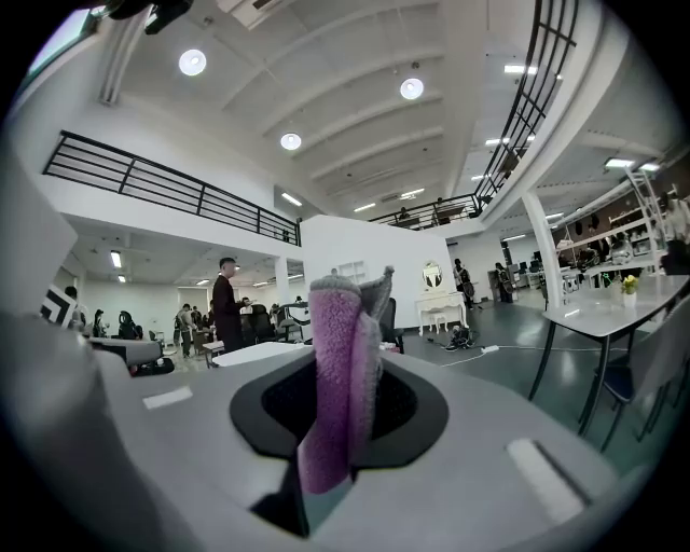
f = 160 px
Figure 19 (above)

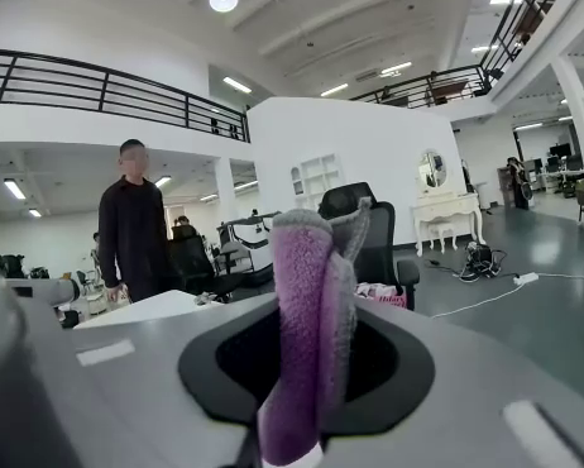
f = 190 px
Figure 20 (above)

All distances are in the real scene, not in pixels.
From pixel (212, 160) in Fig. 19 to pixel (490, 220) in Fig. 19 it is 7.84 meters.
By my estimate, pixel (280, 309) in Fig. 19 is 3.50 meters from the camera.
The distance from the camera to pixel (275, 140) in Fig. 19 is 4.42 meters.
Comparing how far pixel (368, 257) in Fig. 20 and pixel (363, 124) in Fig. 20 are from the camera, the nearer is pixel (368, 257) in Fig. 20.
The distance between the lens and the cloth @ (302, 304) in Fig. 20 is 0.08 meters.
